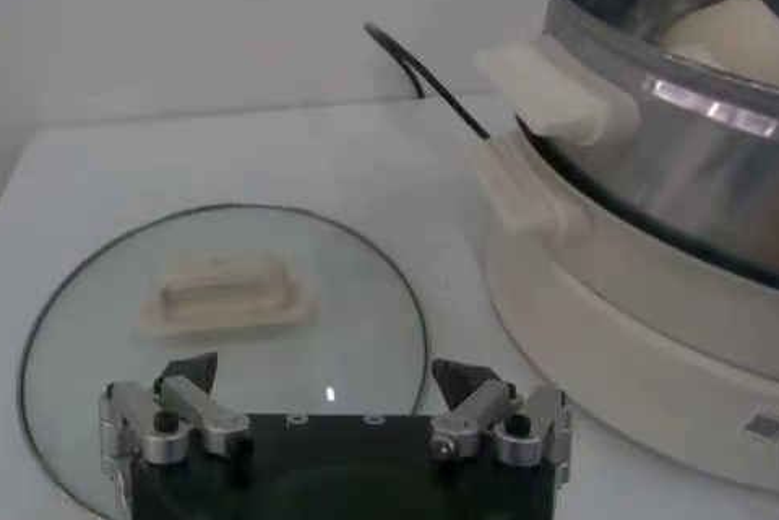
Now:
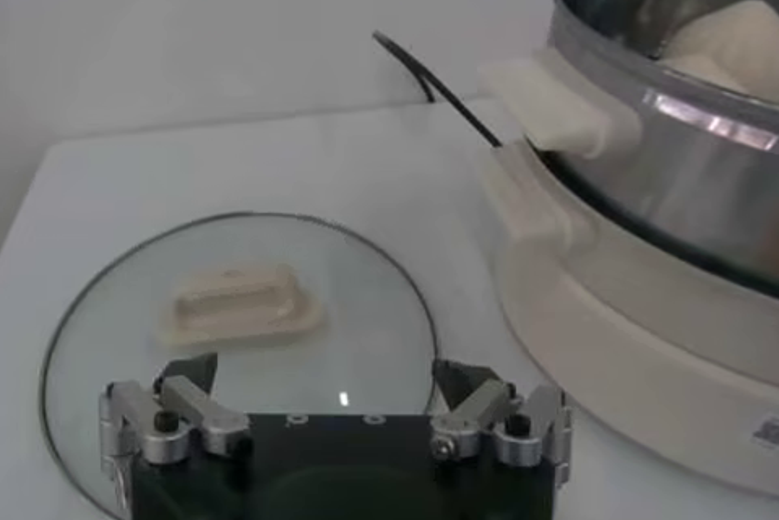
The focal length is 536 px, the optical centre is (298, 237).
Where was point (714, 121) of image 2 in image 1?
[713, 106]
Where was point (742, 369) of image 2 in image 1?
[735, 361]
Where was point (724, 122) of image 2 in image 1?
[723, 108]
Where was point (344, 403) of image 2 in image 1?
[332, 398]
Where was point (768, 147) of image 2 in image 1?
[767, 132]
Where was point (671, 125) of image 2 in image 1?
[669, 112]
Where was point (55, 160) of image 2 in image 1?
[39, 148]
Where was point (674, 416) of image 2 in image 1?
[665, 410]
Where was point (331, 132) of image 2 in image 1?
[321, 125]
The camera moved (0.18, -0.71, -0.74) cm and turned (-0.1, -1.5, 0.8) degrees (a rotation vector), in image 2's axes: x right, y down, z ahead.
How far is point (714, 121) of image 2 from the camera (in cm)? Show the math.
Same point in image 1: (713, 106)
Lens distortion: small
Without the rotation = (713, 106) rotated by (0.1, 1.5, -0.8) degrees = (734, 96)
Disparity in y = 96 − 121 = -25 px
Pixels from centre = 96 − 237 = -141 px
Depth = (focal length × move down − pixels from centre × move ahead) / disparity = (536 × (-0.71) − (-141) × (-0.74)) / (-25) = (-380.56 − 104.34) / (-25) = -484.9 / (-25) = 19.4 cm
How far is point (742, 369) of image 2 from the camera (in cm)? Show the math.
Same point in image 1: (735, 361)
Lens distortion: small
Without the rotation = (735, 361) rotated by (0.1, 1.5, -0.8) degrees = (760, 356)
Disparity in x = 760 − 742 = 18 px
Pixels from centre = 760 − 298 = 462 px
Depth = (focal length × move right − pixels from centre × move ahead) / disparity = (536 × 0.18 − 462 × (-0.74)) / 18 = (96.48 − (-341.88)) / 18 = 438.36 / 18 = 24.4 cm
